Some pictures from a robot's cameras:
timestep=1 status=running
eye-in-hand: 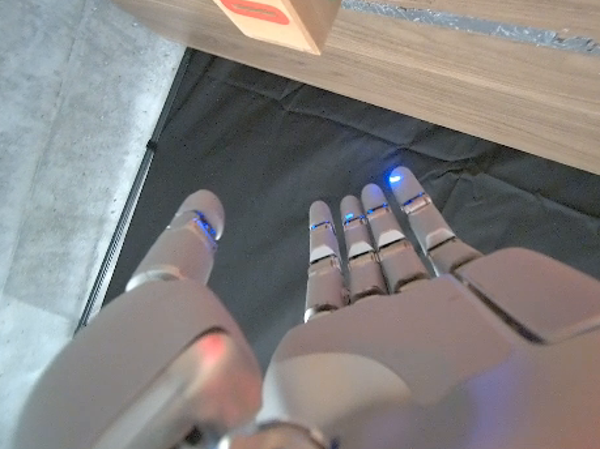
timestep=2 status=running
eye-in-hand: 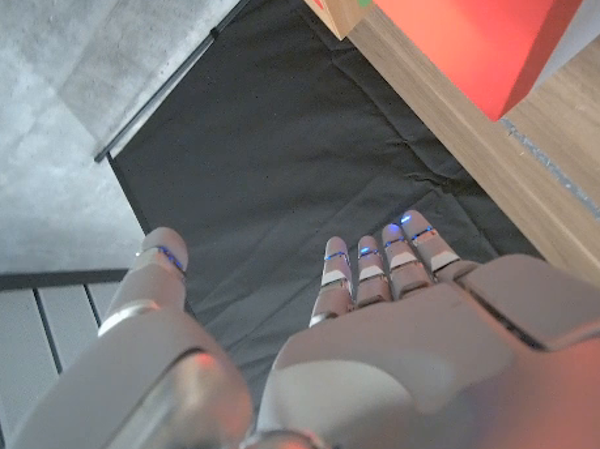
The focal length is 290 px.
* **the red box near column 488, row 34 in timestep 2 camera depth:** 13 centimeters.
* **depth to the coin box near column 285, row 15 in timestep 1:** 22 centimeters.
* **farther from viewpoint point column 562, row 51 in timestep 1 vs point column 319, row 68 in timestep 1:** Point column 319, row 68 in timestep 1.
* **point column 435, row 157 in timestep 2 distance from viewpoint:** 61 centimeters.
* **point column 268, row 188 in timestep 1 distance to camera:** 68 centimeters.
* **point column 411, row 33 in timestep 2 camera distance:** 19 centimeters.
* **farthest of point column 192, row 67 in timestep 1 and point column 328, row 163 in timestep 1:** Point column 192, row 67 in timestep 1.
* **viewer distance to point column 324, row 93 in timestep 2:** 74 centimeters.
